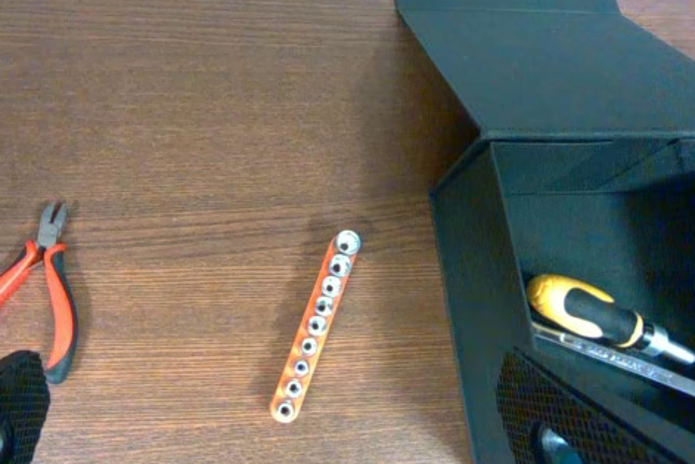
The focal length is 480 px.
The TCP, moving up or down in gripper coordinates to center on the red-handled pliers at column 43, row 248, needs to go 0.08 m down.
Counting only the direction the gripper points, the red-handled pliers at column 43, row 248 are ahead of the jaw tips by 0.18 m.
